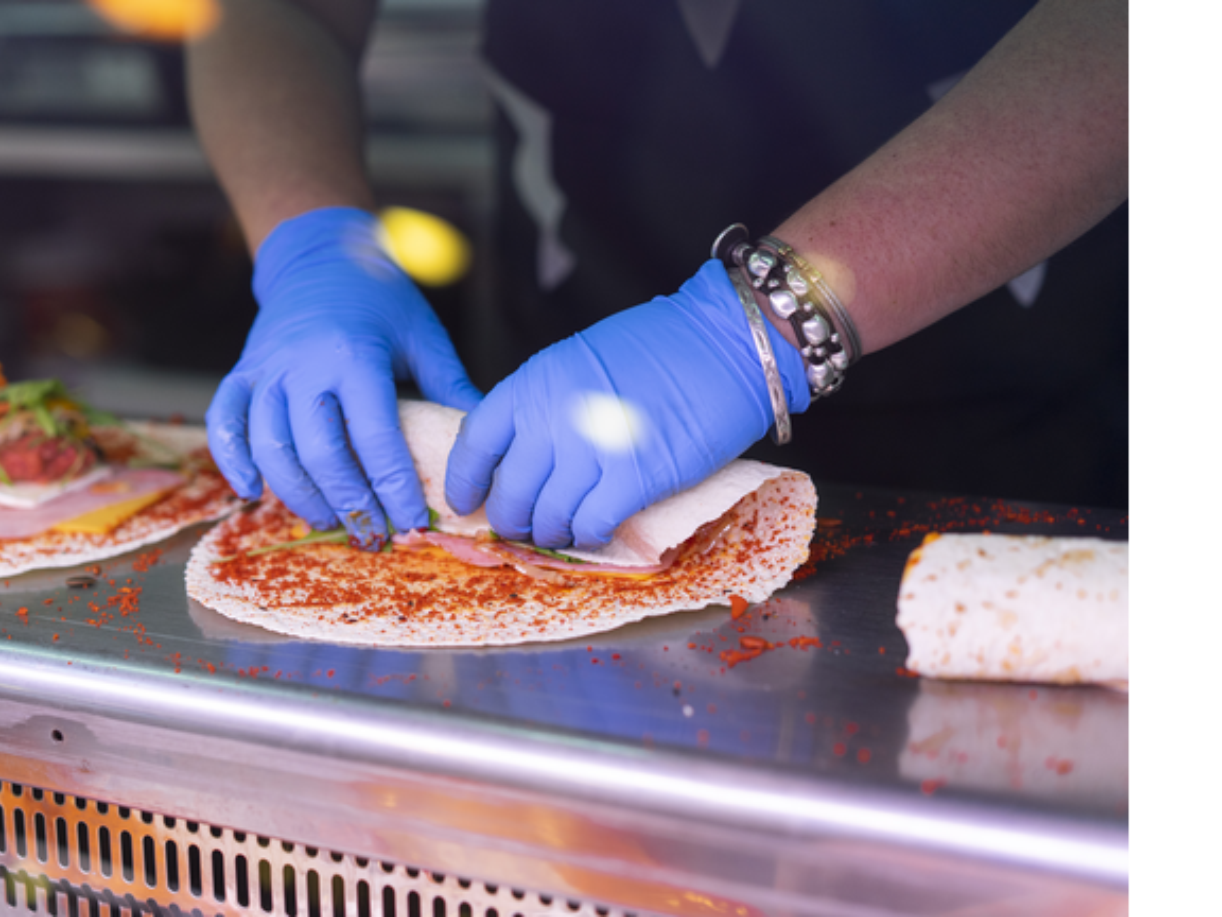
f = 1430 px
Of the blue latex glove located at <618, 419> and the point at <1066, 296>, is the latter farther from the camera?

Yes.

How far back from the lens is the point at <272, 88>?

About 83.2 centimetres.

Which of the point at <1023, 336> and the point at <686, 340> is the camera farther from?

The point at <1023, 336>.

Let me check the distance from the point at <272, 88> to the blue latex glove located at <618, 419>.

About 35.4 centimetres.

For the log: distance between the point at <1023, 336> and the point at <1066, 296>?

About 3.2 centimetres.

